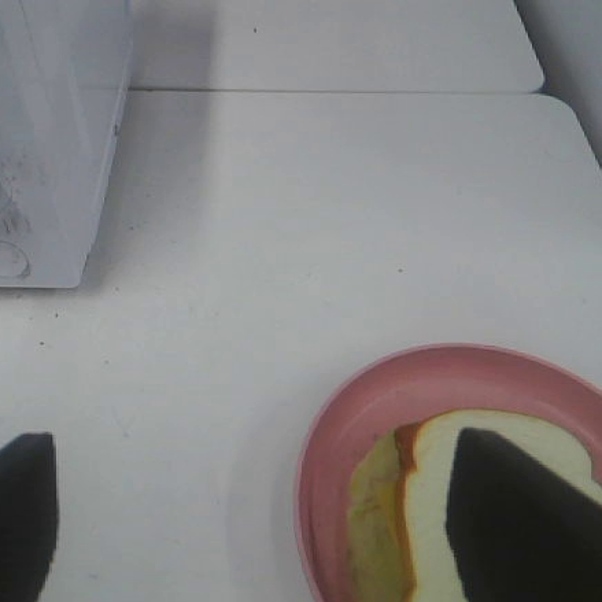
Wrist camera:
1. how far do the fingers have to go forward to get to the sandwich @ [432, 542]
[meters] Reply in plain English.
The along-axis distance from the fingertips to the sandwich @ [432, 542] works out to 0.158m.
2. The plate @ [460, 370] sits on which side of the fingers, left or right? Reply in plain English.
Relative to the gripper, the plate @ [460, 370] is on the right.
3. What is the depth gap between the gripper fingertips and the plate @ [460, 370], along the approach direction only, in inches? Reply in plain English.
Projected onto the approach axis, the distance from the fingertips to the plate @ [460, 370] comes to 10.8in.
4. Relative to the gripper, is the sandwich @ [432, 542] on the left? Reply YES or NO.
NO.
